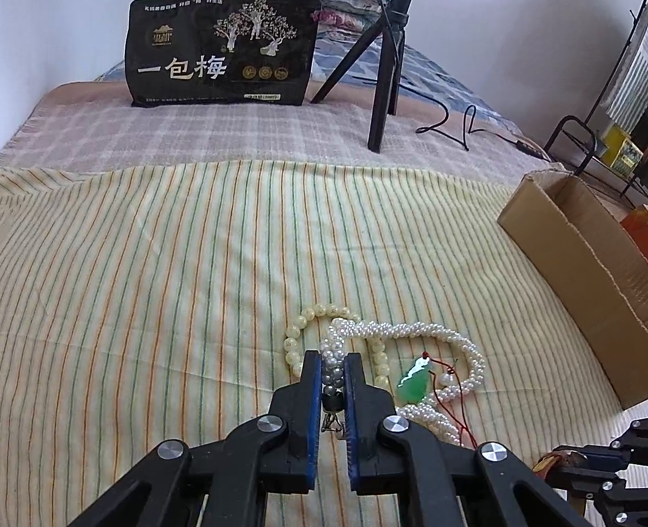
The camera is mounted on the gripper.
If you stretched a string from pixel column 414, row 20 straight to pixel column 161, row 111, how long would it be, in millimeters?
The distance of pixel column 414, row 20 from pixel column 161, row 111 is about 1506 millimeters.

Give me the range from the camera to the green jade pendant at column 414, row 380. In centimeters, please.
The green jade pendant at column 414, row 380 lies at roughly 16.6 centimeters from the camera.

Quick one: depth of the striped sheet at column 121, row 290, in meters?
From the lens, the striped sheet at column 121, row 290 is about 0.163 meters away.

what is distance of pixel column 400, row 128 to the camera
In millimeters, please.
Pixel column 400, row 128 lies at roughly 396 millimeters from the camera.

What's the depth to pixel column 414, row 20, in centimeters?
The depth of pixel column 414, row 20 is 120.5 centimeters.

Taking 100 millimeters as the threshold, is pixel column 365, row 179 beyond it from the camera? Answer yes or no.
yes

